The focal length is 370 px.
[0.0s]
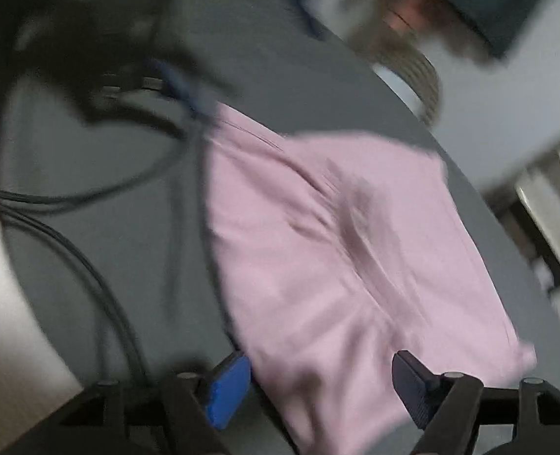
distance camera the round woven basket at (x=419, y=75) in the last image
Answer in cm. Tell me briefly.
Approximately 150.0 cm.

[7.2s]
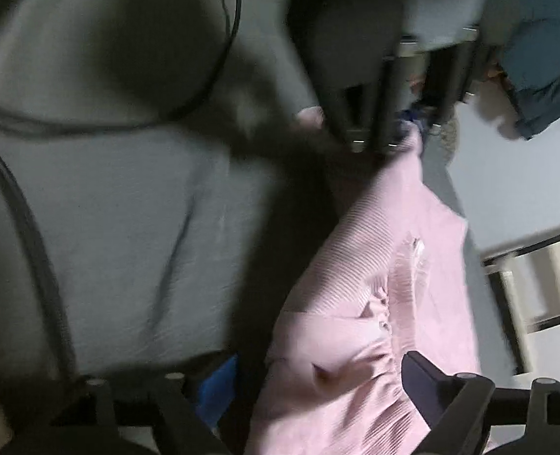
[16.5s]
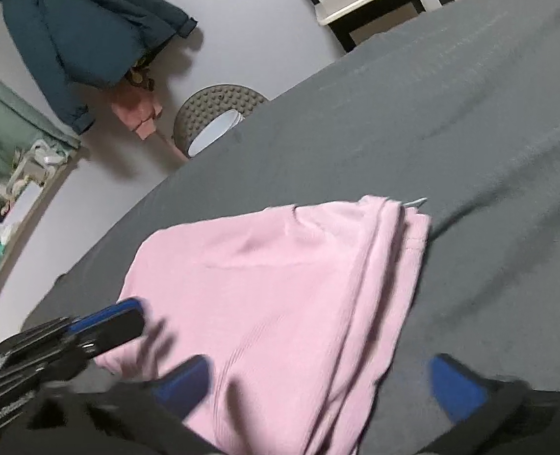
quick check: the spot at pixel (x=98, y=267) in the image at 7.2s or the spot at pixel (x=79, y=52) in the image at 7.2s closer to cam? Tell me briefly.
Should be the spot at pixel (x=98, y=267) in the image at 7.2s.

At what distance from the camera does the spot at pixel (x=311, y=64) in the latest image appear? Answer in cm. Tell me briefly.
149.8 cm from the camera.

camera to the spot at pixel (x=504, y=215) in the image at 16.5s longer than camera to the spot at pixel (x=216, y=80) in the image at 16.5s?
nope

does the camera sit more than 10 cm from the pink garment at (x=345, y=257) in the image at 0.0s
yep

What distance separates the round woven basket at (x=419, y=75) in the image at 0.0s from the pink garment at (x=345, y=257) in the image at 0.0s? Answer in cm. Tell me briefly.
Close to 156.1 cm.

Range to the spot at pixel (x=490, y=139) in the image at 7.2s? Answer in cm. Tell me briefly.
The camera is 138.2 cm from the spot at pixel (x=490, y=139) in the image at 7.2s.

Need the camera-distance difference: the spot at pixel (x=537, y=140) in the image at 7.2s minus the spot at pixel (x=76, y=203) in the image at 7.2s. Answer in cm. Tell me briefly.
That's about 111.5 cm.

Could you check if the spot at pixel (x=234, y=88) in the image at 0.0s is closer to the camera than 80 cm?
yep

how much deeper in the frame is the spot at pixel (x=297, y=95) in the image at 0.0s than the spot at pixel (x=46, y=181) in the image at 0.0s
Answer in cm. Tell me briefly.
Estimated 18.2 cm.

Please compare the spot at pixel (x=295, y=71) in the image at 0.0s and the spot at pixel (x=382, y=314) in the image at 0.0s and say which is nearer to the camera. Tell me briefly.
The spot at pixel (x=382, y=314) in the image at 0.0s is nearer the lens.

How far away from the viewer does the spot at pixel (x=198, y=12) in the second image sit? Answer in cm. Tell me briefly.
It's about 22.7 cm away.

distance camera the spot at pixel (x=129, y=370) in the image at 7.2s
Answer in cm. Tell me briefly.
11.8 cm, roughly.

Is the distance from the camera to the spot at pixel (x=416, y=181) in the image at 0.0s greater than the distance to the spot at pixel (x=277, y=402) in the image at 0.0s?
yep

